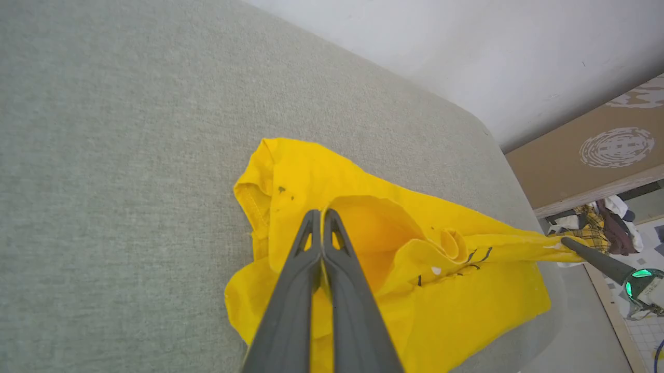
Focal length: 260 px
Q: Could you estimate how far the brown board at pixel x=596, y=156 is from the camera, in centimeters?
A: 73.0 centimeters
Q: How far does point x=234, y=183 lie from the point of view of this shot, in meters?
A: 0.174 meters
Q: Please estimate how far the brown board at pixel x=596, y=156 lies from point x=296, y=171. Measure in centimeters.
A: 99.3 centimeters
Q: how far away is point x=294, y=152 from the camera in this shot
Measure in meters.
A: 0.176 meters
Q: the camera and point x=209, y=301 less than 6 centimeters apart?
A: no
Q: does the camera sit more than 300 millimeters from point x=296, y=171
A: no
